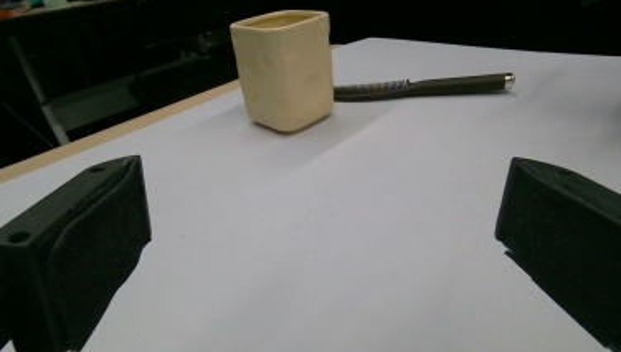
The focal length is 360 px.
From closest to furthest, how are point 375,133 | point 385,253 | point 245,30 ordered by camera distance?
point 385,253, point 245,30, point 375,133

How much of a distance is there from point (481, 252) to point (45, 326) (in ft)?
0.75

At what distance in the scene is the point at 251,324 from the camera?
0.647ft

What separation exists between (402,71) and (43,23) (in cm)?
92.3

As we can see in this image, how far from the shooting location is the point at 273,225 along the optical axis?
0.27 meters

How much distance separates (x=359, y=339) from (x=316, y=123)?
263mm

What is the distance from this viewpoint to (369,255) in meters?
0.23

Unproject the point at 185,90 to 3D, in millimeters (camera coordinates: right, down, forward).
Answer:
(-419, -288, 1181)

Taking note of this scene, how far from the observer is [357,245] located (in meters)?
0.24

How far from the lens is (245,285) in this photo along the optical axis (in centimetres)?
22.1

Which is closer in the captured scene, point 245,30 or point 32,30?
point 245,30

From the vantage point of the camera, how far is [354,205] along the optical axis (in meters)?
0.28

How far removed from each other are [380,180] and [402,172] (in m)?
0.02

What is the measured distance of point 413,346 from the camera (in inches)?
7.11

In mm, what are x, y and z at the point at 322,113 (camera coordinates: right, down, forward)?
(13, -69, 395)

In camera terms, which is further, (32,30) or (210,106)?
(32,30)

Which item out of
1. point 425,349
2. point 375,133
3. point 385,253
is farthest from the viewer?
point 375,133

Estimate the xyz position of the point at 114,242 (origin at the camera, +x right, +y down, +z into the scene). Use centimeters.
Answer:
(-4.0, 1.4, 7.3)

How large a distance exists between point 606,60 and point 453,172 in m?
0.38

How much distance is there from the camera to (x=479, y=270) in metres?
0.22

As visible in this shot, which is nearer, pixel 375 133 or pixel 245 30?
pixel 245 30

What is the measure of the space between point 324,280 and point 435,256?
0.07m

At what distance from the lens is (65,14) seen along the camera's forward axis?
0.90 m
